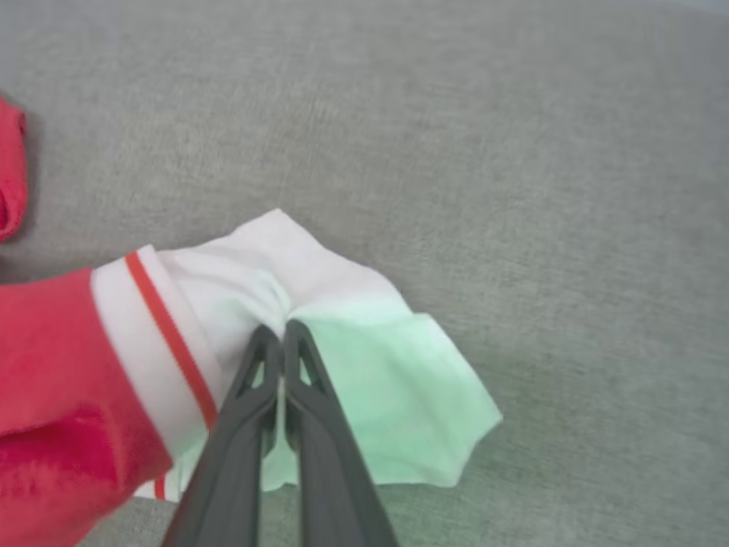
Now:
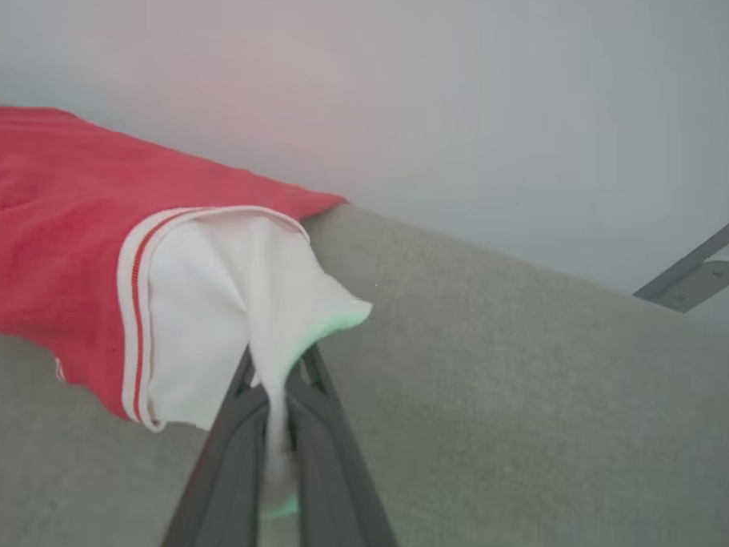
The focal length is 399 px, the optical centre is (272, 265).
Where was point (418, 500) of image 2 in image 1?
[615, 277]
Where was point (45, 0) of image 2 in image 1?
out of view
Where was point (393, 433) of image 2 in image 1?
[570, 204]
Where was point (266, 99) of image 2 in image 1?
out of view
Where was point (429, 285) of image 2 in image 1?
[575, 26]
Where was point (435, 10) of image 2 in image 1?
out of view
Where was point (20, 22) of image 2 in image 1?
out of view
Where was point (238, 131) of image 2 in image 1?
out of view
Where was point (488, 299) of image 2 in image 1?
[653, 37]
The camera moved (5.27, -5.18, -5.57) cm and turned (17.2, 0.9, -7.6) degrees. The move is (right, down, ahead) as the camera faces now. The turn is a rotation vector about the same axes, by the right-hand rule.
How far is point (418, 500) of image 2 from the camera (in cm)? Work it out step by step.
In image 1: (615, 277)
Lens distortion: too large to triangulate
Depth ~ 19.8 cm
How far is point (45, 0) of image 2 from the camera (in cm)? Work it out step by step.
In image 1: out of view, so can't triangulate
Depth ~ 42.7 cm
